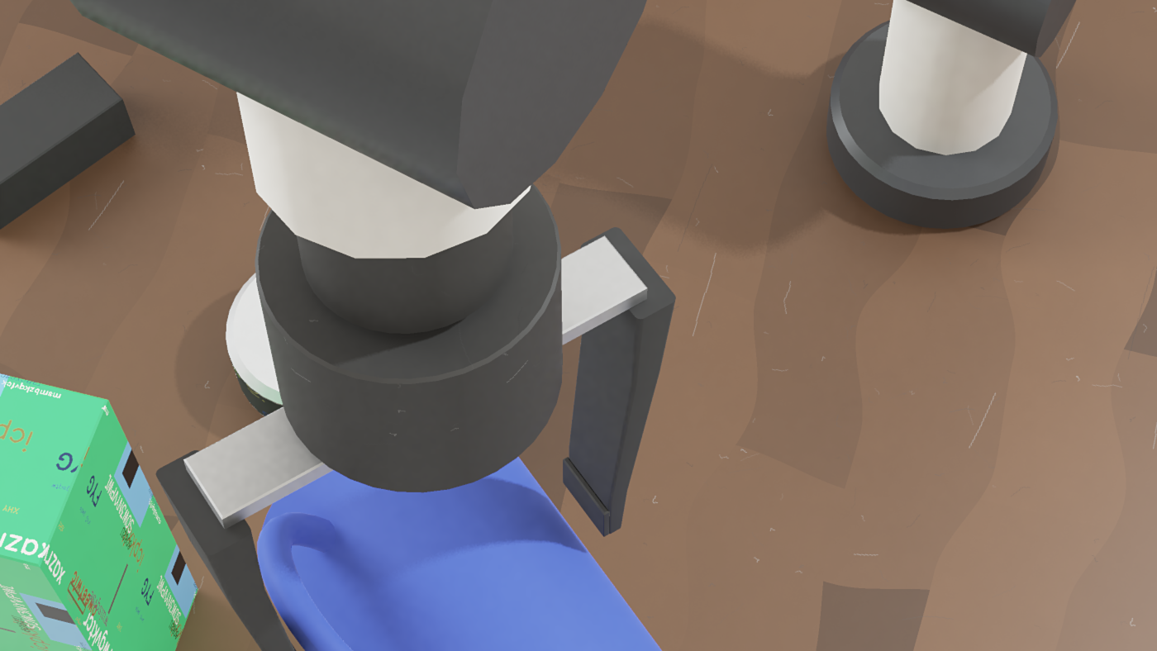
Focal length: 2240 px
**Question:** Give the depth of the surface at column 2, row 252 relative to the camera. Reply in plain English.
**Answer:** Seen from the camera, the surface at column 2, row 252 lies at a depth of 1101 mm.

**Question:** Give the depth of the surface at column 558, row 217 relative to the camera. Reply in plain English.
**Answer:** Seen from the camera, the surface at column 558, row 217 lies at a depth of 1103 mm.

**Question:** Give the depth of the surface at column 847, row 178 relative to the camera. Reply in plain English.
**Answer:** Seen from the camera, the surface at column 847, row 178 lies at a depth of 1098 mm.

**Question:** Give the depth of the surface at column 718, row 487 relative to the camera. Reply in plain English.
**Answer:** Seen from the camera, the surface at column 718, row 487 lies at a depth of 1033 mm.

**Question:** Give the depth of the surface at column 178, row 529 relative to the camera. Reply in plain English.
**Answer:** Seen from the camera, the surface at column 178, row 529 lies at a depth of 1029 mm.

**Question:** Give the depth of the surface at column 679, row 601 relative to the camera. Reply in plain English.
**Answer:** Seen from the camera, the surface at column 679, row 601 lies at a depth of 1007 mm.

